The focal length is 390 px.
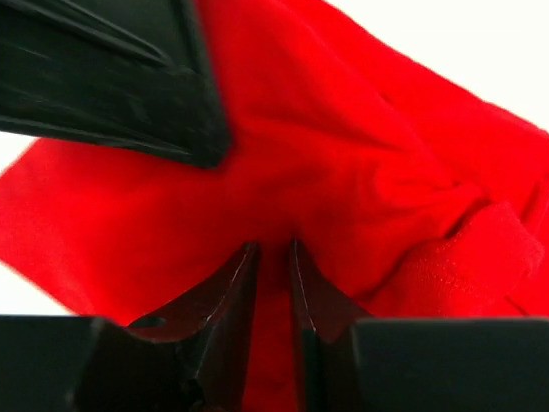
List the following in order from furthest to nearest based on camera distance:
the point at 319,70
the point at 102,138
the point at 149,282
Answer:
the point at 149,282
the point at 319,70
the point at 102,138

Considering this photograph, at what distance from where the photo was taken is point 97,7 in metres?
0.076

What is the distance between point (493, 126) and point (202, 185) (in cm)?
10.8

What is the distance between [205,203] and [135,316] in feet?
0.178

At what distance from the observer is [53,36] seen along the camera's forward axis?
0.249 ft

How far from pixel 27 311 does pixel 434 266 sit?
18.2cm

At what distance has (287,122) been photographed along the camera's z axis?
0.136m

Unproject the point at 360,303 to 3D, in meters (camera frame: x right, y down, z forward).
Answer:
(0.032, 0.037, 0.146)

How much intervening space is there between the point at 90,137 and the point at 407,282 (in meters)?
0.107

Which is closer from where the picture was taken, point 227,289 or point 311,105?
point 227,289

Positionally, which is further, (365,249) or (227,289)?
(365,249)

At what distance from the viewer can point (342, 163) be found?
0.446ft

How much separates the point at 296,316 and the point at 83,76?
0.068 m

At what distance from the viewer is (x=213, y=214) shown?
0.145 meters

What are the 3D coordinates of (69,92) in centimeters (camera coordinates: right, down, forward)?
(-4.3, -2.4, 8.4)

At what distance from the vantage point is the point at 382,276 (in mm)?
142

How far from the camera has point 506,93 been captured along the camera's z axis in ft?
0.510

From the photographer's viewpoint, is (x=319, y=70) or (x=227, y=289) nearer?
(x=227, y=289)

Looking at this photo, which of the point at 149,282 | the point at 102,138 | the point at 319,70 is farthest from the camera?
the point at 149,282

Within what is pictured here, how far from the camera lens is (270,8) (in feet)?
0.427

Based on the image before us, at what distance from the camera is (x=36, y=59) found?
7.7cm

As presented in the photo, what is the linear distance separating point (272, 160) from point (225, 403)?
84 mm

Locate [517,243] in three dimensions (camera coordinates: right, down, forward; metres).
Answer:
(0.082, 0.013, 0.127)
